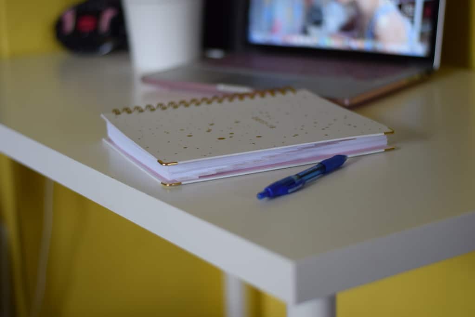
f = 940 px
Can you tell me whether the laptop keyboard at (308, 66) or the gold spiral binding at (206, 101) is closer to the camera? the gold spiral binding
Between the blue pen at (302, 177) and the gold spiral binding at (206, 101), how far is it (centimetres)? 19.3 centimetres
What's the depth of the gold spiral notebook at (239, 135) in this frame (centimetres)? 77.2 centimetres
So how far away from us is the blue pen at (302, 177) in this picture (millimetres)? 711 millimetres
